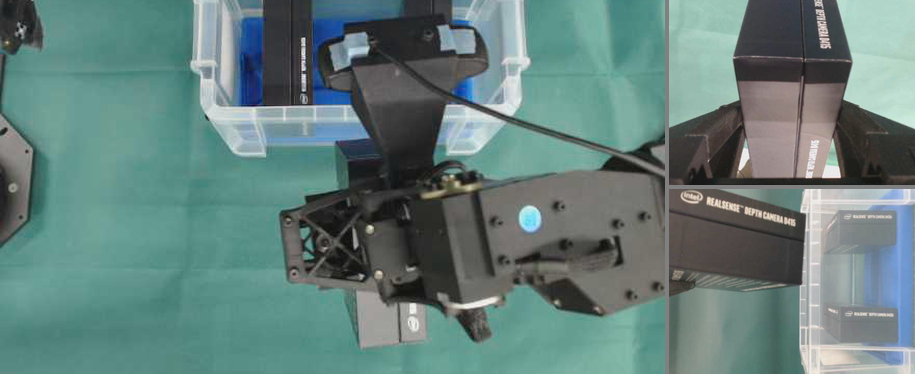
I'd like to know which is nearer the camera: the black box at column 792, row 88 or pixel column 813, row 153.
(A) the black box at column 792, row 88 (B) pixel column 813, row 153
(A) the black box at column 792, row 88
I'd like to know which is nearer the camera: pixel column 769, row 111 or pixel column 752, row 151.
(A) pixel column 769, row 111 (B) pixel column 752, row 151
(A) pixel column 769, row 111
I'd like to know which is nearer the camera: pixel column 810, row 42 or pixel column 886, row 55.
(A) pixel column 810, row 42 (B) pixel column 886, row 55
(A) pixel column 810, row 42
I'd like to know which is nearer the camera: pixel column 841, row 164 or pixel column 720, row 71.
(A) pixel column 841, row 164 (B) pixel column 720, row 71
(A) pixel column 841, row 164
